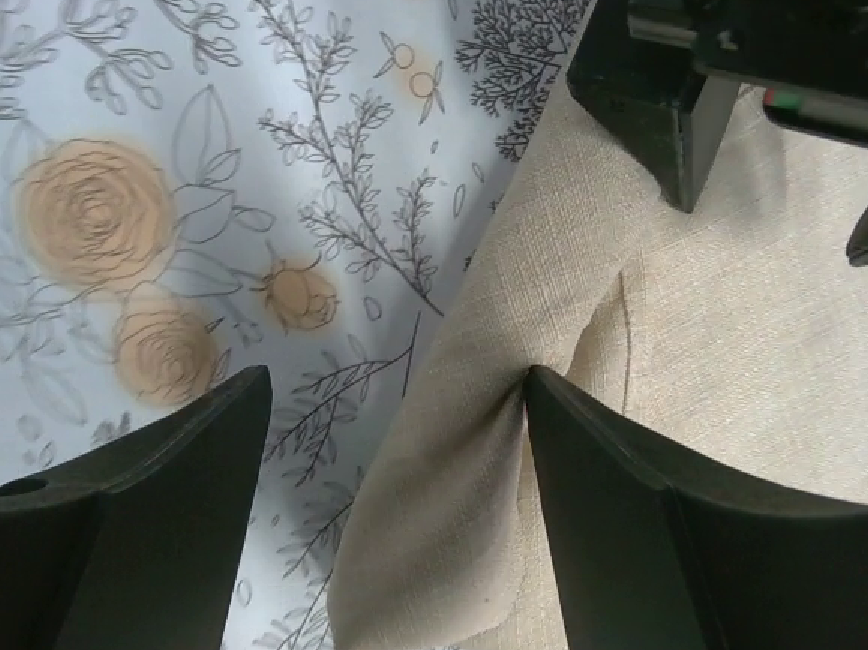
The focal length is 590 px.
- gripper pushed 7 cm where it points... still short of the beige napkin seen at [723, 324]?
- Nope
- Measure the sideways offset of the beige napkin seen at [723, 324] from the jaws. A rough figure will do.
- Right: 10 cm
